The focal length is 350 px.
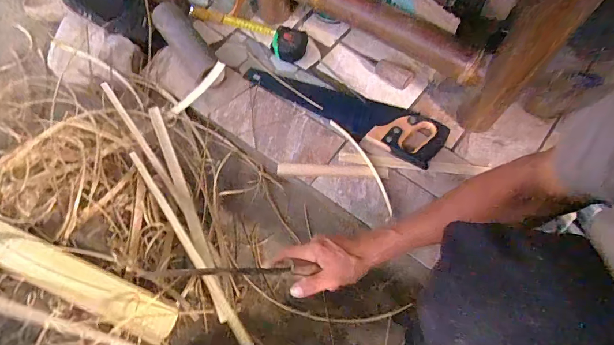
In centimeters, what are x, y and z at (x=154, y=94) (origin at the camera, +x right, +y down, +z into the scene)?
(-35.7, -18.2, 82.9)

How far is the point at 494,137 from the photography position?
0.75 metres

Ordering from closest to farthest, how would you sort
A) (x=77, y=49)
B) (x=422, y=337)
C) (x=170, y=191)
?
1. (x=422, y=337)
2. (x=170, y=191)
3. (x=77, y=49)

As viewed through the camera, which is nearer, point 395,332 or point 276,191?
point 395,332

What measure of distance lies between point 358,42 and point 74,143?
654mm

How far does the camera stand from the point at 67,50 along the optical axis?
2.536 ft

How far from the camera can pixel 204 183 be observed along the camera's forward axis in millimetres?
718

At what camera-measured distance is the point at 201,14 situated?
2.797ft

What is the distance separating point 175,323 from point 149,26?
64.9cm

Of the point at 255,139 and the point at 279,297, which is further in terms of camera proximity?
the point at 255,139

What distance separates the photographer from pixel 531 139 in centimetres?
74.5

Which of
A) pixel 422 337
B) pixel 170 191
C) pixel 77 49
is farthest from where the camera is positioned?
pixel 77 49

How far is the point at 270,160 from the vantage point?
2.423ft

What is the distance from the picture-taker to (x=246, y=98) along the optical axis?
793 millimetres

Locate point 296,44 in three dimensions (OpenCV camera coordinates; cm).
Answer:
(-2.3, -29.4, 81.4)

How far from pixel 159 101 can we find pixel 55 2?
0.39 meters

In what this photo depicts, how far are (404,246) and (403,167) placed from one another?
26.6 cm

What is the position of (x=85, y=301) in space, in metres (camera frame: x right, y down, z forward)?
(-0.385, 0.224, 0.616)

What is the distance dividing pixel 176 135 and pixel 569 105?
0.83 m

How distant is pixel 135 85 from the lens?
31.64 inches

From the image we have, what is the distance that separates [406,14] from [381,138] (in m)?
0.24

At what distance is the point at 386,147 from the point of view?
2.374ft

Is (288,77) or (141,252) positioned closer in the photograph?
(141,252)
